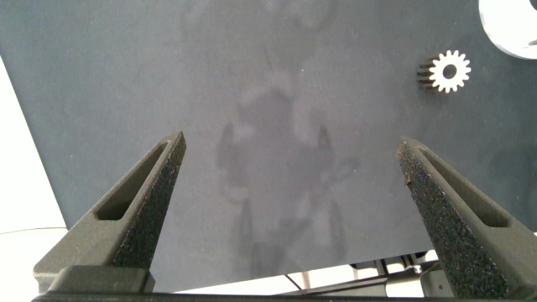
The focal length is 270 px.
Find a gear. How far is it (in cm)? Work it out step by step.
Pixel: (442, 74)
Edges: (436, 57), (455, 91)
Apparent span = √((455 − 436)² + (91 − 57)²) = 39 px
Physical span ≈ 4.1 cm
Distance = focal length × physical span ÷ apparent span = 270 × 4.1 ÷ 39 = 28.4 cm
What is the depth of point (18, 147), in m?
0.32
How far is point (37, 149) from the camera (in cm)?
31.9
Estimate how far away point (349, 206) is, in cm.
33.9
